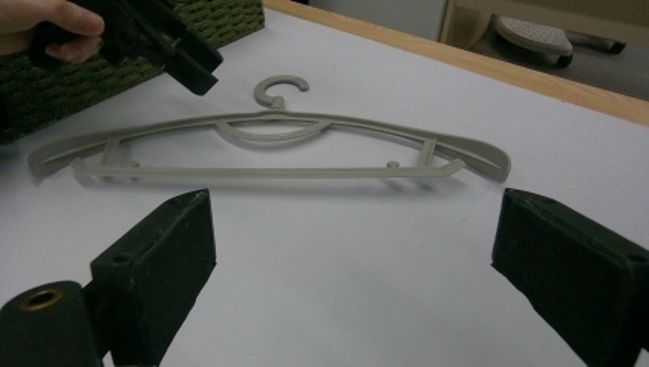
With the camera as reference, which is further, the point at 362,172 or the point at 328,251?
the point at 362,172

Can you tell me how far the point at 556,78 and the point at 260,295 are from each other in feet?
1.431

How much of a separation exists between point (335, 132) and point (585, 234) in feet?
0.903

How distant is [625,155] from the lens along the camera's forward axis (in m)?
0.299

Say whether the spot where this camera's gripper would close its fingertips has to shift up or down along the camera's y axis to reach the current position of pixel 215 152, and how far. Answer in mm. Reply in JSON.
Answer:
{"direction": "up", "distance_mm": 36}

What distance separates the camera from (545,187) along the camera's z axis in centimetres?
27.6

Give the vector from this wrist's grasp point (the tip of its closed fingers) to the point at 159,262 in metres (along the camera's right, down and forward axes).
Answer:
(-0.041, 0.009, -0.047)

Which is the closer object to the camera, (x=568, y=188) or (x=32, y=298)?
(x=32, y=298)

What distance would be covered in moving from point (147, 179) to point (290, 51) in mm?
269

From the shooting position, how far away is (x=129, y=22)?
0.812ft

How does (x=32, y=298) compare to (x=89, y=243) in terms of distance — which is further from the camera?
(x=89, y=243)

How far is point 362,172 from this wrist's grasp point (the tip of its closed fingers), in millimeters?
174

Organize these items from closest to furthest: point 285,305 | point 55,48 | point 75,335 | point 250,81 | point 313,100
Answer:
1. point 75,335
2. point 285,305
3. point 55,48
4. point 313,100
5. point 250,81

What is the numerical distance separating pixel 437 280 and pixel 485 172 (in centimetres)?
11.8

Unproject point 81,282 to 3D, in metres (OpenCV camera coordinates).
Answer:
(-0.168, 0.069, 0.229)

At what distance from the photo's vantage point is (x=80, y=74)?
363mm

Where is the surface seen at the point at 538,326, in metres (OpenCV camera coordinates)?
(0.129, 0.086, 0.199)

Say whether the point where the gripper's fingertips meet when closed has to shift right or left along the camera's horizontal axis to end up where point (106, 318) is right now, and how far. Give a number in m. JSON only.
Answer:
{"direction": "left", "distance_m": 0.047}

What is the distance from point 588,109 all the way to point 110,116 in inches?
20.93

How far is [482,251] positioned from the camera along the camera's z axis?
0.236 m

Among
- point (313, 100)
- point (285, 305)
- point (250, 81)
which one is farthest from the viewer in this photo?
point (250, 81)

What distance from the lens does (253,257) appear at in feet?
0.783

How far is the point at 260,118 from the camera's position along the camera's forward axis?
349 millimetres

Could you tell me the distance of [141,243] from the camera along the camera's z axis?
0.064 metres

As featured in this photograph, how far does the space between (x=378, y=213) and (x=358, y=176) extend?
0.038 m

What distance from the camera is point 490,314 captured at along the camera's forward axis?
205 millimetres

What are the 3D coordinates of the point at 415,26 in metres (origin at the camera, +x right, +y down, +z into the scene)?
(0.391, -0.668, 1.413)
